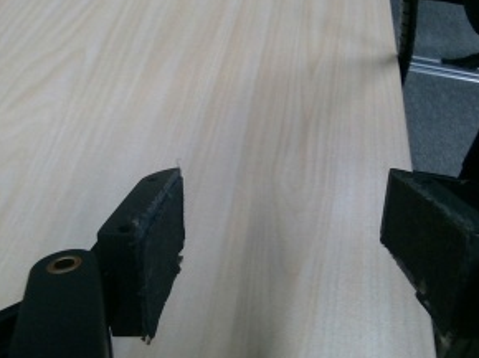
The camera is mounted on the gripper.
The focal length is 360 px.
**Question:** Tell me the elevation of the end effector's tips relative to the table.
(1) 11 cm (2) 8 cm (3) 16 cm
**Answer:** 2

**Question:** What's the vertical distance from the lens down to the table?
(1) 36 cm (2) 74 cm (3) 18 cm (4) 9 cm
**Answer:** 3

